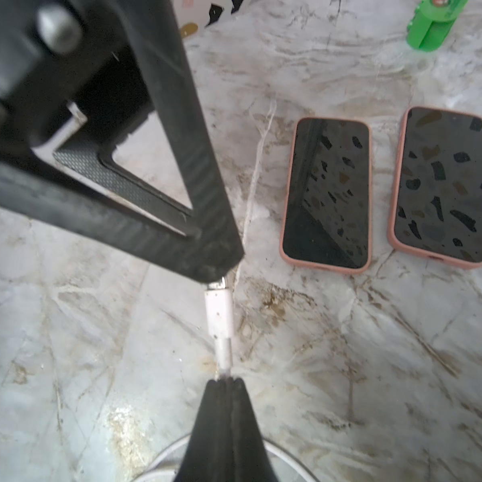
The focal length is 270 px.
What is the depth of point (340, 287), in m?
0.224
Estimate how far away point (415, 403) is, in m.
0.190
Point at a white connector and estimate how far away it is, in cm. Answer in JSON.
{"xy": [222, 315], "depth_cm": 9.3}
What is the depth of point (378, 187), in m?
0.256
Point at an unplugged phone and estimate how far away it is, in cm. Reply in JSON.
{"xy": [327, 223], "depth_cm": 23.5}
